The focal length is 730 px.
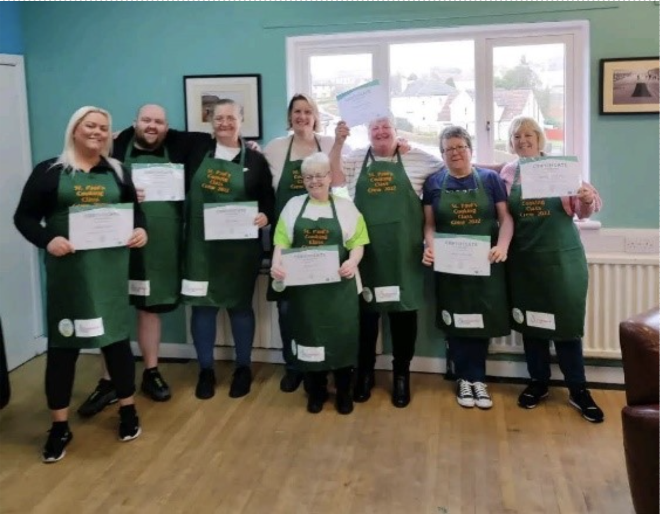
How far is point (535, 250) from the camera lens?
309 cm

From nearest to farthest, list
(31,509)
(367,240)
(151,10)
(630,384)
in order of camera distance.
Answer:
(630,384) < (31,509) < (367,240) < (151,10)

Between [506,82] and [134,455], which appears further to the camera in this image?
[506,82]

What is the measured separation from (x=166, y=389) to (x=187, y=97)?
1528 millimetres

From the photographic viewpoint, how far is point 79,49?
157 inches

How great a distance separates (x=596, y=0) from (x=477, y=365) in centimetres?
178

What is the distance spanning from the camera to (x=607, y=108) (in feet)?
11.2

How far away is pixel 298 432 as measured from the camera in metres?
3.06

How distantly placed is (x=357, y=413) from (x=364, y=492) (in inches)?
28.0

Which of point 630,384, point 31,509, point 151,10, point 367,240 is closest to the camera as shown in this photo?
point 630,384

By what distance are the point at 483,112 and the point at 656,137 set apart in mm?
815

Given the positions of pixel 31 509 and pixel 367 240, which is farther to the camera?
pixel 367 240

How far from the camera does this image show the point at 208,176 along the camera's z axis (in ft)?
10.8

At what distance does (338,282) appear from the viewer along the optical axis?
3.08m

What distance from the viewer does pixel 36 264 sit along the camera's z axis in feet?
13.7

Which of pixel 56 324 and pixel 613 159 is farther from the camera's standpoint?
pixel 613 159

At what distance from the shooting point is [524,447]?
113 inches

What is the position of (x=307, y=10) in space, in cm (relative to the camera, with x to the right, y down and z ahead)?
(-11, -125, 370)

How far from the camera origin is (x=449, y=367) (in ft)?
12.1

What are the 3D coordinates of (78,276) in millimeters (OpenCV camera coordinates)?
(-965, 74, 2787)

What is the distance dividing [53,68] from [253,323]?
72.8 inches

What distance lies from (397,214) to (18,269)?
2.20m

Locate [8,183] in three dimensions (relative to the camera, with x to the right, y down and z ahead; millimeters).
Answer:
(-1734, -393, 3918)
